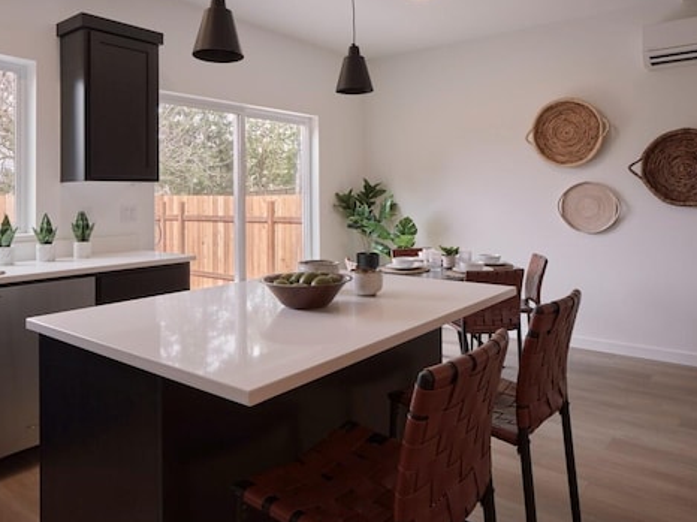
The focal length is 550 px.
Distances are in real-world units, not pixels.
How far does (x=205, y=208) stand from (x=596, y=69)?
131 inches

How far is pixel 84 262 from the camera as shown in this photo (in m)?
3.11

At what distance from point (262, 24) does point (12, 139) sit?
221 centimetres

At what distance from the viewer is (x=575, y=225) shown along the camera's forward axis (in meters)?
4.62

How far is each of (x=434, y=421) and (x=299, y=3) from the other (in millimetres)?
3756

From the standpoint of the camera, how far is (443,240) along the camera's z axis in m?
5.40

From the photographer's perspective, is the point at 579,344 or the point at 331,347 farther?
the point at 579,344

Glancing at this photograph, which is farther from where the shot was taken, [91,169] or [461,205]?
[461,205]

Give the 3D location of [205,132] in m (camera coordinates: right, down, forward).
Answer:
(-1.13, -1.02, 4.35)

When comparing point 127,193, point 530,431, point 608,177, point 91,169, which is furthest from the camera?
point 608,177

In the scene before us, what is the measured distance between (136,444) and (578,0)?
14.0 ft

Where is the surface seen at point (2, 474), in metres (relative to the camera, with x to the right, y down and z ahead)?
(-1.64, 1.01, 2.64)

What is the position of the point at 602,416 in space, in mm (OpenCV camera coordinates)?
(1492, 914, 3291)

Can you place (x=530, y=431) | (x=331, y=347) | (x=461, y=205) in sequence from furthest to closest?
(x=461, y=205) → (x=530, y=431) → (x=331, y=347)

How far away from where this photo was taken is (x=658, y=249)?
428cm

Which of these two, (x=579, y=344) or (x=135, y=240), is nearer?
(x=135, y=240)

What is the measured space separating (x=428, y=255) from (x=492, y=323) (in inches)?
28.9

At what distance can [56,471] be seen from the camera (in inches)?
65.0

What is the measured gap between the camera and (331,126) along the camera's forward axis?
17.9ft

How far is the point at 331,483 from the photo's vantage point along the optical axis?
136cm

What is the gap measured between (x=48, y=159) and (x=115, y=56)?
2.42 feet

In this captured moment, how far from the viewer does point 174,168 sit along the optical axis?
13.5ft

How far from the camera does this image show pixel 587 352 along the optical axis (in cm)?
461
